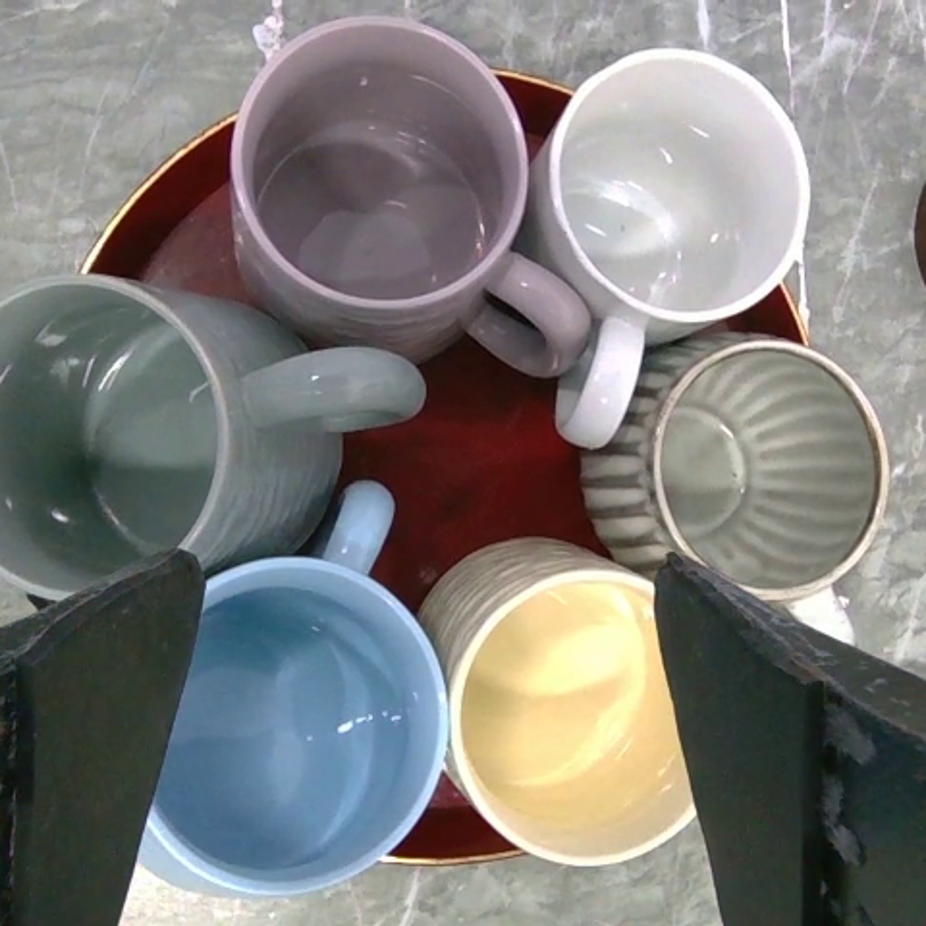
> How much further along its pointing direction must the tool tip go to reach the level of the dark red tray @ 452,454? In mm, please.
137 millimetres
